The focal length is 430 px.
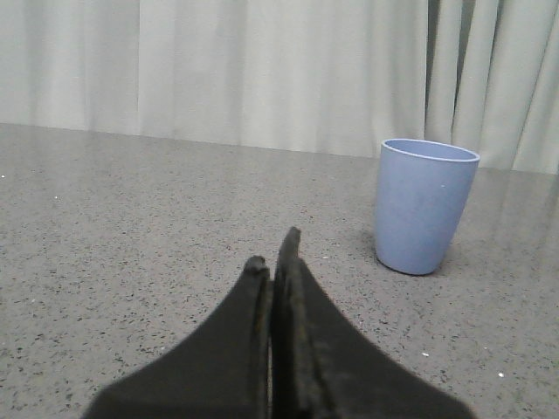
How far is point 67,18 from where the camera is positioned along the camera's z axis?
0.712 m

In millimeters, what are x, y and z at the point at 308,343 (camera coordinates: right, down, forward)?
(5, 27, 75)

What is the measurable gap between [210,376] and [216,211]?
0.406 metres

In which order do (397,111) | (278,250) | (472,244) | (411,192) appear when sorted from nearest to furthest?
(411,192) → (278,250) → (472,244) → (397,111)

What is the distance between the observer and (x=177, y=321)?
10.80 inches

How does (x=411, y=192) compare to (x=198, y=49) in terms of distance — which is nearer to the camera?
(x=411, y=192)

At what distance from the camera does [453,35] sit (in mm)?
735

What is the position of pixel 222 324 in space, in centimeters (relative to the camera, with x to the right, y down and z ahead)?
(-1.1, 2.6, 8.2)

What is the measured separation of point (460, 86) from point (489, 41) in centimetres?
8.7

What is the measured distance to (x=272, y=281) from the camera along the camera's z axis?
0.388 feet

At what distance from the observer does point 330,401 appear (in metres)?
0.060

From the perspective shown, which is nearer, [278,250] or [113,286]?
[113,286]

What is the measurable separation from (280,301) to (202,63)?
69.0 cm

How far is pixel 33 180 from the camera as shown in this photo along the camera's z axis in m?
0.500

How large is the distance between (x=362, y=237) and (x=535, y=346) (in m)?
0.180

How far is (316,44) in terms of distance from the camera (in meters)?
0.736

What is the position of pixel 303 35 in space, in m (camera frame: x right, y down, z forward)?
(0.039, -0.263, 0.732)

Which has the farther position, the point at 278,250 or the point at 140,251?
the point at 278,250

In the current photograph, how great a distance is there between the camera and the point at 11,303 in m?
0.276

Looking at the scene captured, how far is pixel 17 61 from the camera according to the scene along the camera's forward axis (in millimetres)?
733

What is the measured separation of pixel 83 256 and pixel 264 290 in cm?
28.5

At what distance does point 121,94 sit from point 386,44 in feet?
1.528

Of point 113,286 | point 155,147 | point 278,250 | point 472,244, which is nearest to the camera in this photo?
point 113,286
